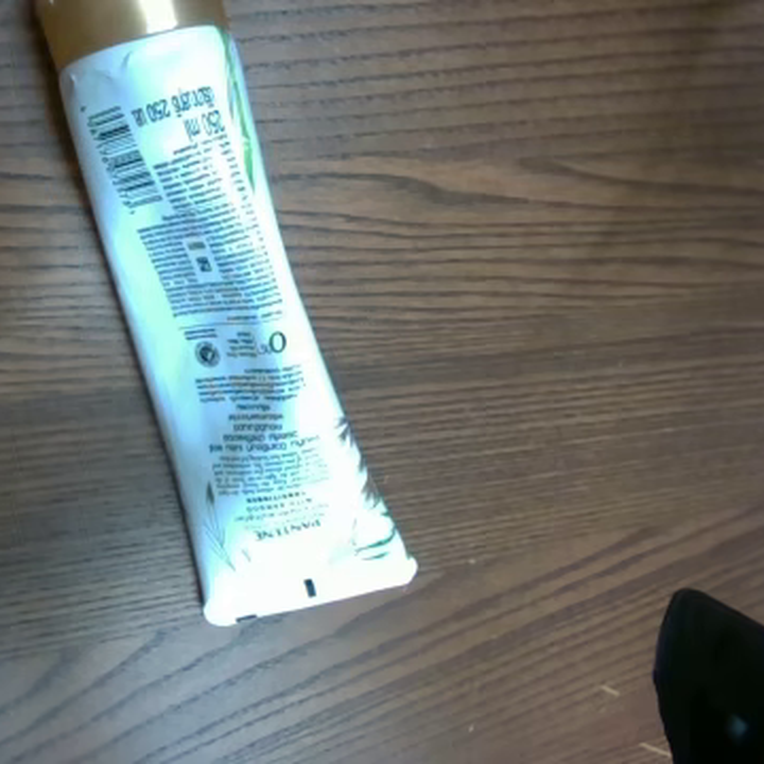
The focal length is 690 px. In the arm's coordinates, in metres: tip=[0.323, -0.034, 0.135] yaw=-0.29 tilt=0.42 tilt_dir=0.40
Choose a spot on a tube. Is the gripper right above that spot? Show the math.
Tube: pixel (298, 548)
Going straight down, the gripper lands at: (140, 405)
Gap right in the picture: about 0.048 m
Gap up in the picture: about -0.047 m
Picture right, in the arm's axes = (cos(yaw), sin(yaw)) = (cos(-0.29), sin(-0.29)) = (0.958, -0.286)
Picture up, in the arm's axes = (-sin(yaw), cos(yaw)) = (0.286, 0.958)
Move = gap right * picture right + gap up * picture up = 0.048 * (0.958, -0.286) + (-0.047) * (0.286, 0.958) = (0.033, -0.059) m
Goal = tip + move = (0.323, -0.034) + (0.033, -0.059) = (0.356, -0.093) m
Length of the move = sqrt(0.033^2 + (-0.059)^2) = 0.068 m
Lined up (within 0.02 m)? 0.068 >= 0.02, so no
